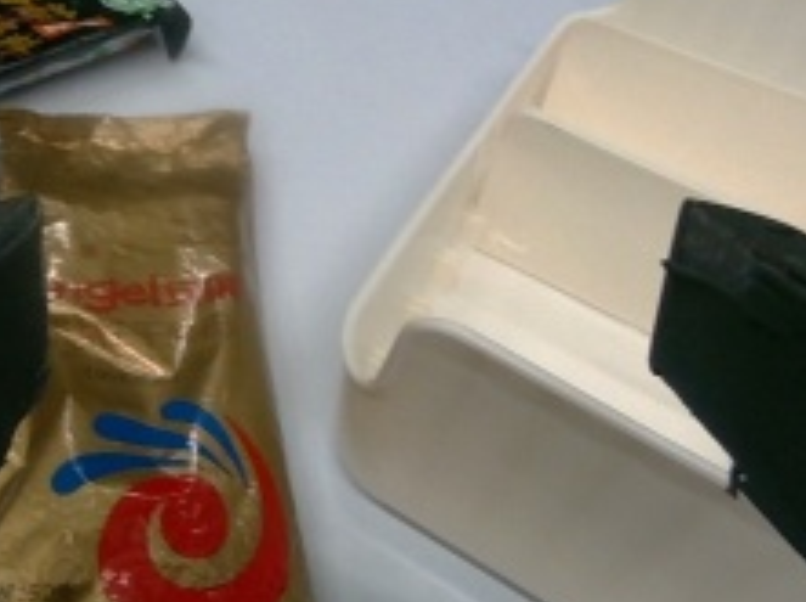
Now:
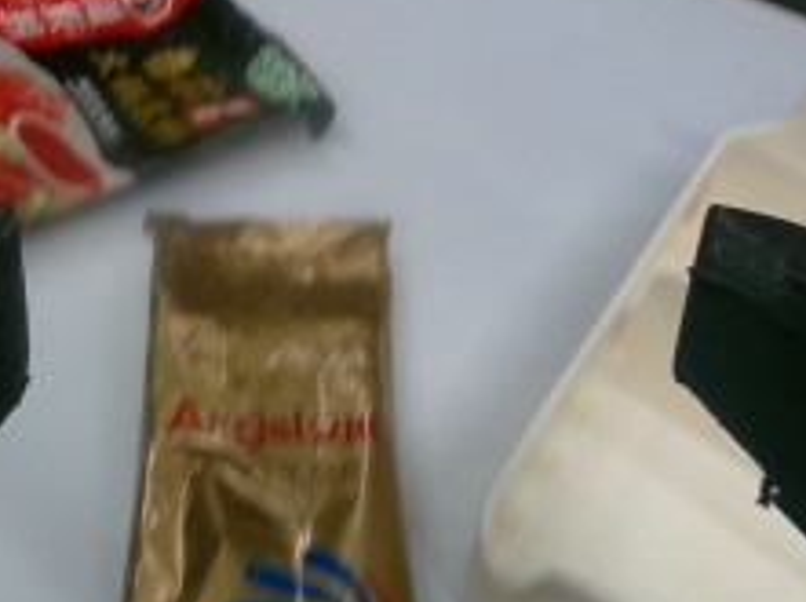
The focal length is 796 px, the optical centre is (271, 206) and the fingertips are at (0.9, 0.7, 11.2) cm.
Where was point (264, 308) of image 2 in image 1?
[116, 188]
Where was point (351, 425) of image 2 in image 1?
[210, 287]
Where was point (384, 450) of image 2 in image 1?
[246, 310]
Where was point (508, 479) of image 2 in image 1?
[359, 315]
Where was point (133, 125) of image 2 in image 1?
out of view
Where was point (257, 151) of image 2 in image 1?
[111, 64]
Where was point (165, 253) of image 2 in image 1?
[10, 143]
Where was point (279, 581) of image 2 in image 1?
[132, 433]
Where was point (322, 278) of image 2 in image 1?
[180, 165]
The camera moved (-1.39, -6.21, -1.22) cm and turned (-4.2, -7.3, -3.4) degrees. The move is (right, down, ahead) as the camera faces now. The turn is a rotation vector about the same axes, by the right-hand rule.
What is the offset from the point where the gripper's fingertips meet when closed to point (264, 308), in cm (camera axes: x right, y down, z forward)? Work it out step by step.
Same point in image 1: (116, 188)
Lens distortion: small
With the camera's turn undone = (116, 188) rotated by (4.2, 7.3, 3.4) degrees = (222, 124)
Shift in y = 124 − 308 = -184 px
Pixels from centre = 124 − 206 = -82 px
Depth = (focal length × move down − pixels from centre × move ahead) ÷ shift = (796 × (-6.21) − (-82) × (-1.22)) ÷ (-184) = (-4943.16 − 100.04) ÷ (-184) = -5043.2 ÷ (-184) = 27.4 cm
Right of the camera = (x − centre x) × depth ÷ focal length = (264 − 271) × 27.4 ÷ 796 = -0.2 cm
Down from the camera = (y − centre y) × depth ÷ focal length = (308 − 206) × 27.4 ÷ 796 = 3.5 cm
From the fingertips = (right, down, depth) − fingertips = (-0.2, 3.5, 27.4) − (0.9, 0.7, 11.2) = (-1.1, 2.8, 16.2) cm
Between the fingers? no
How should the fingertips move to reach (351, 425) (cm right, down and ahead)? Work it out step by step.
Same point in image 1: (210, 287)
Lens distortion: small
With the camera's turn undone = (210, 287) rotated by (4.2, 7.3, 3.4) degrees = (309, 228)
Shift in y = 228 − 425 = -197 px
Pixels from centre = 228 − 206 = 22 px
Depth = (focal length × move down − pixels from centre × move ahead) ÷ shift = (796 × (-6.21) − 22 × (-1.22)) ÷ (-197) = (-4943.16 − (-26.84)) ÷ (-197) = -4916.32 ÷ (-197) = 25.0 cm
Right of the camera = (x − centre x) × depth ÷ focal length = (351 − 271) × 25.0 ÷ 796 = 2.5 cm
Down from the camera = (y − centre y) × depth ÷ focal length = (425 − 206) × 25.0 ÷ 796 = 6.9 cm
From the fingertips = (right, down, depth) − fingertips = (2.5, 6.9, 25.0) − (0.9, 0.7, 11.2) = (1.6, 6.2, 13.8) cm
Between the fingers? no
